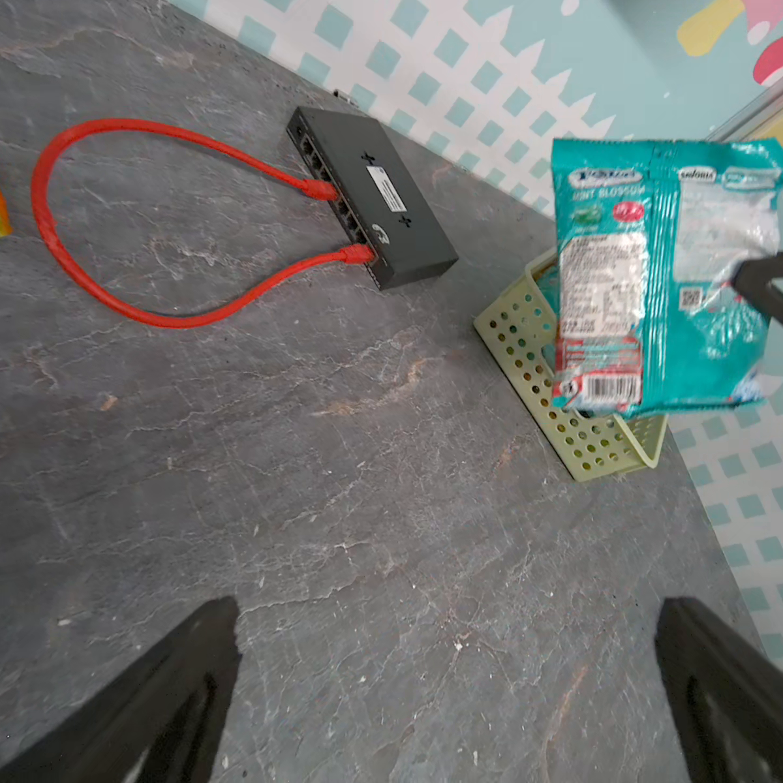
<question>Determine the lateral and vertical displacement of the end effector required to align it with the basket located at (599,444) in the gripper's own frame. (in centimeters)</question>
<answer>right: 15.0 cm, down: 15.3 cm</answer>
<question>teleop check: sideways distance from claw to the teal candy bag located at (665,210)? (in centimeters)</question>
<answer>right: 13.0 cm</answer>
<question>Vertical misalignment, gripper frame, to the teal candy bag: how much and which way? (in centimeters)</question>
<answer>up: 5.5 cm</answer>
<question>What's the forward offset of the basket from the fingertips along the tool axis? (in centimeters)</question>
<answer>28.4 cm</answer>
